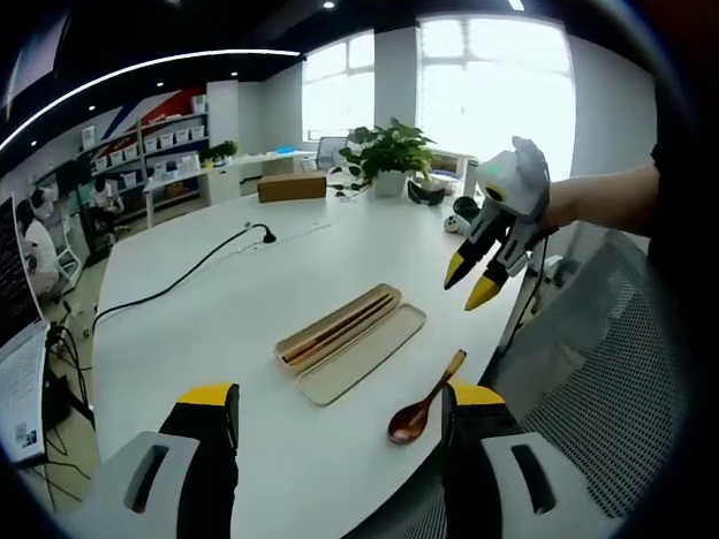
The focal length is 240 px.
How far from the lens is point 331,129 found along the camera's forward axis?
353.4 centimetres

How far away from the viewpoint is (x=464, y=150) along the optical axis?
2198mm

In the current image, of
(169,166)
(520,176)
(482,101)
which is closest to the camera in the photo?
(520,176)

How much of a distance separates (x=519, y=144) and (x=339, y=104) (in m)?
3.934

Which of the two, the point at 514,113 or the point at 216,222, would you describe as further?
the point at 514,113

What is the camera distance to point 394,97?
2.447 meters

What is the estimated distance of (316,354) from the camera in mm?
328

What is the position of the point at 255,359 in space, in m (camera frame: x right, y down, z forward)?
(-0.152, 0.132, 0.317)

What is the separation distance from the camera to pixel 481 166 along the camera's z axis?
227mm

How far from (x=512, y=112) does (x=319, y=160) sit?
2.488m

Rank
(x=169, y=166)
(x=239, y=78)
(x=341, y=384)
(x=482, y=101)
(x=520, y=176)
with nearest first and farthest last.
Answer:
(x=520, y=176)
(x=341, y=384)
(x=482, y=101)
(x=169, y=166)
(x=239, y=78)

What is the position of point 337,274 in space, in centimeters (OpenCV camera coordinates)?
(-4.8, 1.1, 51.9)

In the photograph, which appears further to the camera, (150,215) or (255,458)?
(150,215)

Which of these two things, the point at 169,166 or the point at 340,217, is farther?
the point at 169,166

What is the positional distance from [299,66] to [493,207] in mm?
5114

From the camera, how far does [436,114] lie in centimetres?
223.2

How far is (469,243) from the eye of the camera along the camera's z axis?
288mm

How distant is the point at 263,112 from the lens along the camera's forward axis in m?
4.564

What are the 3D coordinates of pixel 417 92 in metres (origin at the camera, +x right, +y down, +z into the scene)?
(0.689, -2.020, 2.204)

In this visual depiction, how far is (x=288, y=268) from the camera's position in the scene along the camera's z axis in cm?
52.8

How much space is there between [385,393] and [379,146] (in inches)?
38.41

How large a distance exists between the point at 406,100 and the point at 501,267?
9.676 feet

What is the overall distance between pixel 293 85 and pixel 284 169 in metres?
2.152
